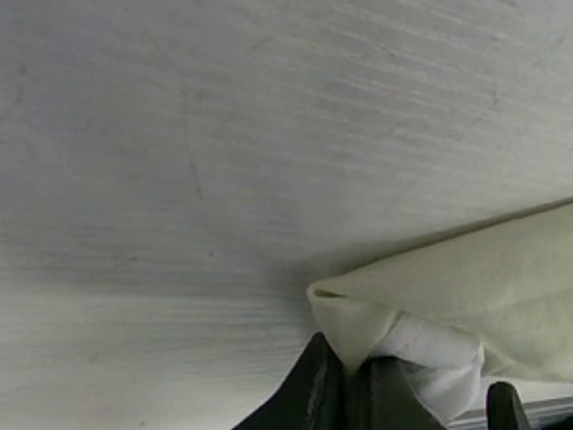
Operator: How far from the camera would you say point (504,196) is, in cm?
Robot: 11.6 cm
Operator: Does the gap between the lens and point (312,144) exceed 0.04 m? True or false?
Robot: true
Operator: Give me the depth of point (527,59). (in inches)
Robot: 3.2 in
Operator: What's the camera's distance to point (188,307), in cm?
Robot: 13.2 cm
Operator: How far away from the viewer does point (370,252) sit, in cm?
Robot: 12.7 cm
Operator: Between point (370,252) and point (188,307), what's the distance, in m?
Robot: 0.032 m
